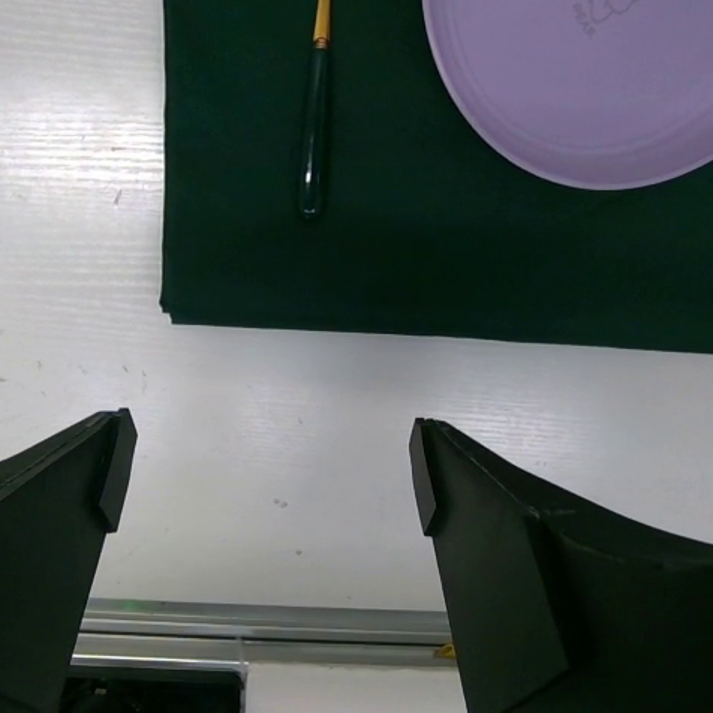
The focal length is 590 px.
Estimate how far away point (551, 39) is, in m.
0.290
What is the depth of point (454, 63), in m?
0.286
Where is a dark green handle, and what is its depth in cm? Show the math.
Pixel: (316, 99)
Edges: (310, 218), (320, 46)
Span in the image = √((320 − 310)² + (218 − 46)²) = 172 px
Physical span ≈ 8.3 cm
Distance from the camera = focal length × physical span / span in the image = 590 × 8.3 / 172 = 28.5 cm
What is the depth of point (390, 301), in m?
0.334
